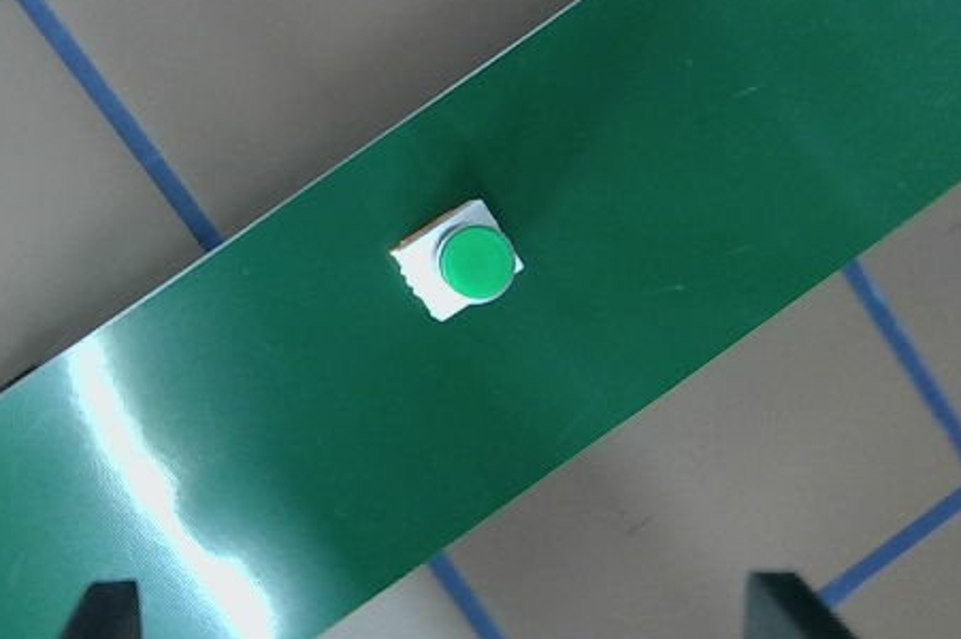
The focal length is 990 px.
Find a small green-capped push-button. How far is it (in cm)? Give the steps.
Pixel: (476, 260)
Opposite edges: (476, 224), (476, 301)
Apparent size = 301 - 224 = 77 px
Physical size ≈ 2.8 cm
Depth = focal length * physical size / apparent size = 990 * 2.8 / 77 = 36.0 cm
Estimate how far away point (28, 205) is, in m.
0.444
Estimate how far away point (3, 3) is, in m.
0.439
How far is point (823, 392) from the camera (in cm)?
47.6
